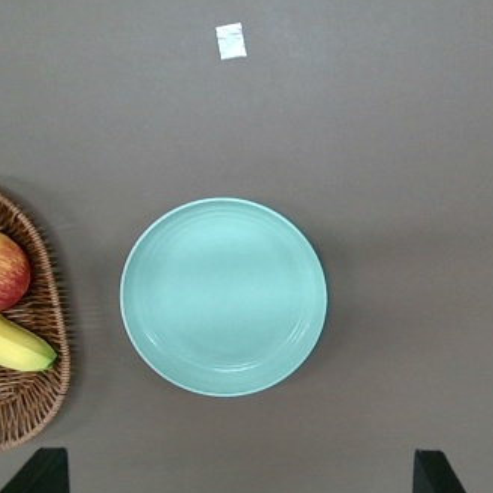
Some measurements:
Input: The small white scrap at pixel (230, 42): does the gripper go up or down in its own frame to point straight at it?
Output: up
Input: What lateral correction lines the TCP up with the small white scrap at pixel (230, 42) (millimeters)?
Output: left by 35
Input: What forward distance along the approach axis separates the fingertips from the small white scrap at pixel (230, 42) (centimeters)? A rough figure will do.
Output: 39
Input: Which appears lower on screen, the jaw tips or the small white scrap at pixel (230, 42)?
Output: the jaw tips
